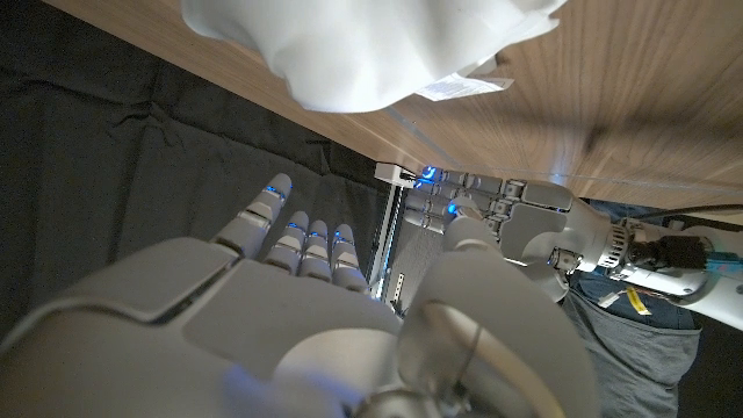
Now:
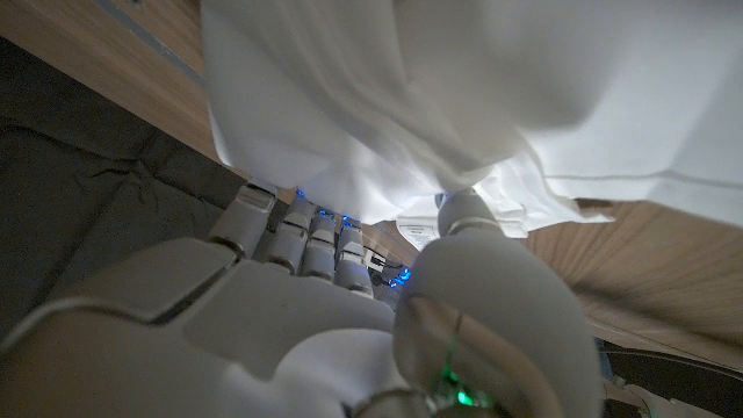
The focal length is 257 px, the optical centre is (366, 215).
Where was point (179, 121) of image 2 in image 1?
[166, 26]
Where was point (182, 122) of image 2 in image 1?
[170, 26]
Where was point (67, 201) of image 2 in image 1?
[105, 151]
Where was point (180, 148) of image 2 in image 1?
[187, 83]
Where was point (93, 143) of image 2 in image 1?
[106, 89]
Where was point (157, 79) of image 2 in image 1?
out of view
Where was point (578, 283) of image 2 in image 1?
[637, 112]
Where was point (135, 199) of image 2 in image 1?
[162, 142]
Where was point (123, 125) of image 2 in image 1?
[127, 65]
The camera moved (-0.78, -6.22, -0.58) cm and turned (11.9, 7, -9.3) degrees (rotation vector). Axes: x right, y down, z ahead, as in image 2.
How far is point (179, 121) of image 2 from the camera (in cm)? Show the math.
Match in image 1: (166, 26)
Lens distortion: small, but non-square pixels can throw off triangulation
Estimated depth ≈ 27.8 cm
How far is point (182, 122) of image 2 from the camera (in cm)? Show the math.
Match in image 1: (170, 26)
Lens distortion: small, but non-square pixels can throw off triangulation
Estimated depth ≈ 27.8 cm
